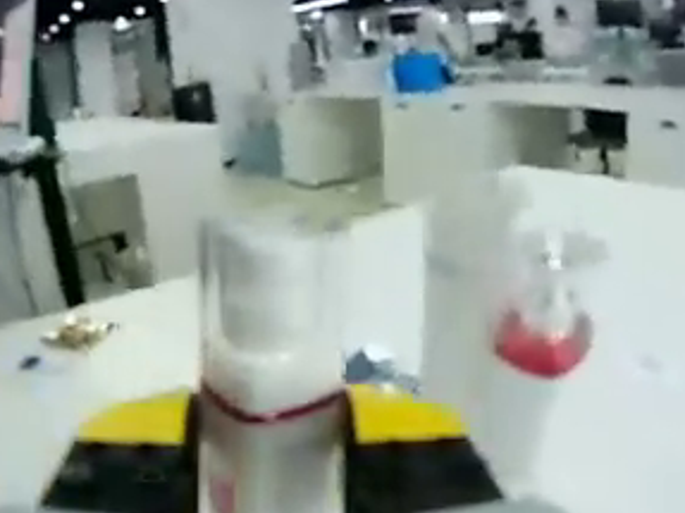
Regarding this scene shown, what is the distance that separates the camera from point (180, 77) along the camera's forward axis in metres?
4.445

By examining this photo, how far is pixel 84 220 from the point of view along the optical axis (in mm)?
1838

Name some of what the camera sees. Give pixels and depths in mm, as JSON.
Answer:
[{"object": "red-collared spray bottle", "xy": [521, 356], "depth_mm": 187}, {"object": "white bottle", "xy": [270, 425], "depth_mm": 96}]

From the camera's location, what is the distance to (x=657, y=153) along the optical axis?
1809 millimetres

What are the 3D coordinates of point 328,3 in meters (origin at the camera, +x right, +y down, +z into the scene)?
(-0.106, -2.860, 5.176)

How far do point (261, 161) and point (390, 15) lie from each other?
7.411 ft

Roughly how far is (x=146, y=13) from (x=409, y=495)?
5.788m

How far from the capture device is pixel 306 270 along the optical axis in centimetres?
9.4

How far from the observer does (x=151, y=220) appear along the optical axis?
1.908 meters

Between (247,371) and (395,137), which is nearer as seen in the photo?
(247,371)

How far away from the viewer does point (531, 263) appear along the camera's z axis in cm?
18.7

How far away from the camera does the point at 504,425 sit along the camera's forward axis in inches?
7.76

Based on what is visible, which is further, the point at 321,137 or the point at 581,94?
the point at 321,137

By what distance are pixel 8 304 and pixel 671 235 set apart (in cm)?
166.5

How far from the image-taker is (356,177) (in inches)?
156.20

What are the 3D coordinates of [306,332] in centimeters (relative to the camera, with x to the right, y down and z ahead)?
(-0.7, 1.5, 9.5)

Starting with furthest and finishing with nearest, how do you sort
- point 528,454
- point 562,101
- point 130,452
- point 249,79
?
point 249,79, point 562,101, point 528,454, point 130,452

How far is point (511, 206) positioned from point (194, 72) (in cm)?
465.8
